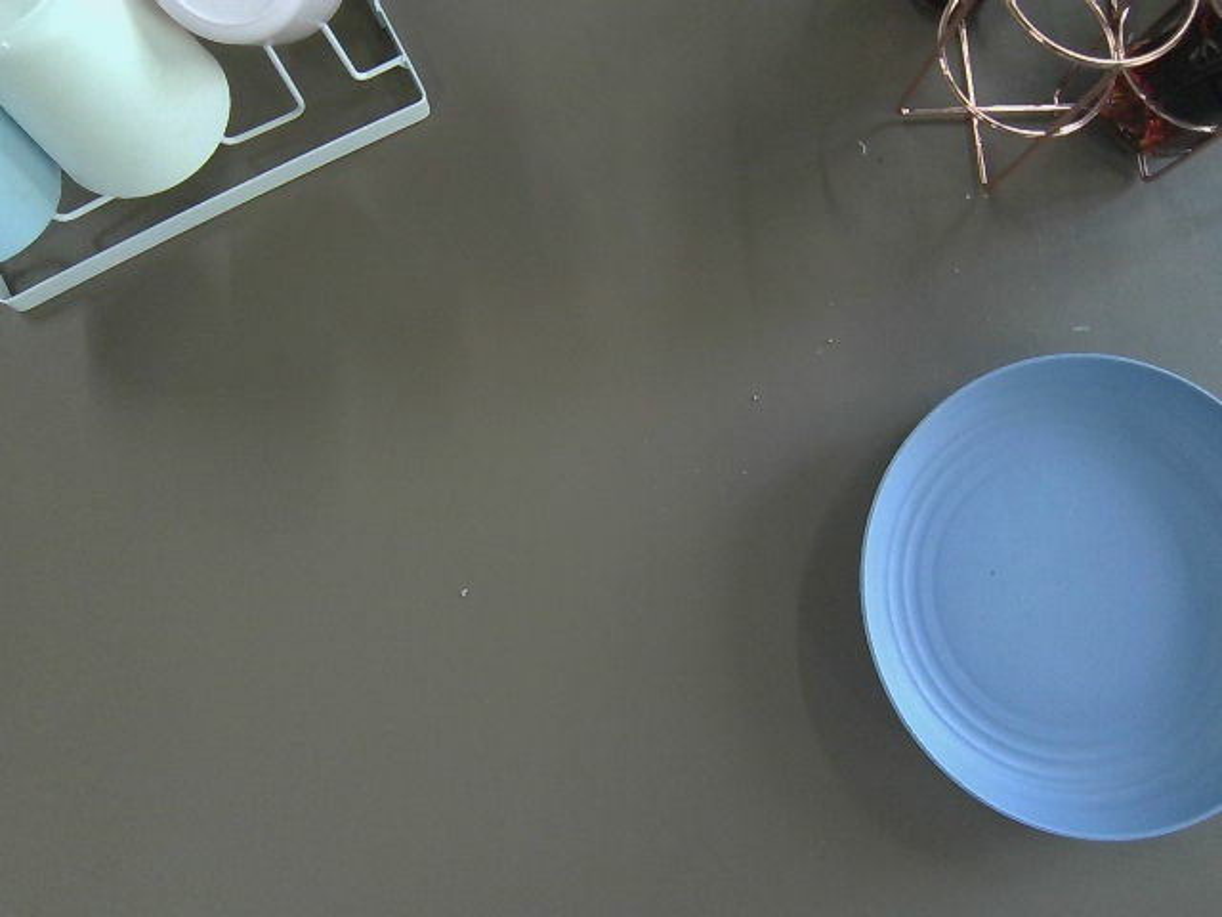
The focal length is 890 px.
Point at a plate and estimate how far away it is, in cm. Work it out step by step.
Location: (1041, 554)
Endpoints: (1041, 358), (1041, 828)
Span in the image = 828 − 358 = 470 px
Physical span ≈ 21.8 cm
Distance from the camera = focal length × physical span ÷ span in the image = 890 × 21.8 ÷ 470 = 41.3 cm
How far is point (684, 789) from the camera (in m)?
0.415
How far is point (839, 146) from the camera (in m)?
0.464
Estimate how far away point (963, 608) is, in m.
0.431
